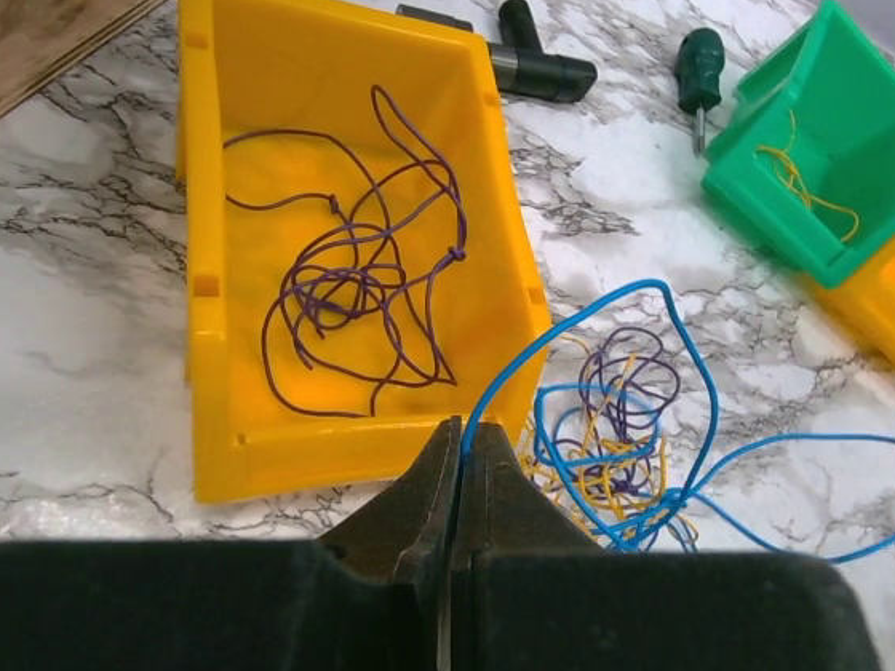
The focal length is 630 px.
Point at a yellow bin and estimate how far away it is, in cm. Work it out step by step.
Location: (277, 56)
Opposite edges: (352, 5), (375, 477)
Size in pixels = √((375 - 352)² + (477 - 5)²) = 473 px
Real size ≈ 18.0 cm
Distance from the camera = focal length · real size / size in pixels = 630 · 18.0 / 473 = 24.0 cm
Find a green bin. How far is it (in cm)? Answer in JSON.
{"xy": [823, 101], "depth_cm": 49.4}
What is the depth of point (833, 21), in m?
0.447
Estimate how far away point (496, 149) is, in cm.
25.0
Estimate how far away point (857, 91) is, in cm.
47.7
